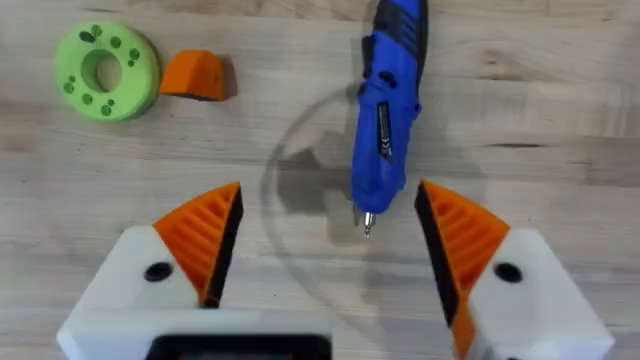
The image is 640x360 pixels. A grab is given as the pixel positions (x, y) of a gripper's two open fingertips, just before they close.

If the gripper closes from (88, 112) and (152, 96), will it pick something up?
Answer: No

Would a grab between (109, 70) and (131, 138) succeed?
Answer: Yes

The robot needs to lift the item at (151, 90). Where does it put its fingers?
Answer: [[112, 73], [119, 13]]

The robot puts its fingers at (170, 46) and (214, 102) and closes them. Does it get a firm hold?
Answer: Yes

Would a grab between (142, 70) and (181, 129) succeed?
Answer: No

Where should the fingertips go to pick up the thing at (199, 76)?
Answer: [[182, 109], [199, 41]]

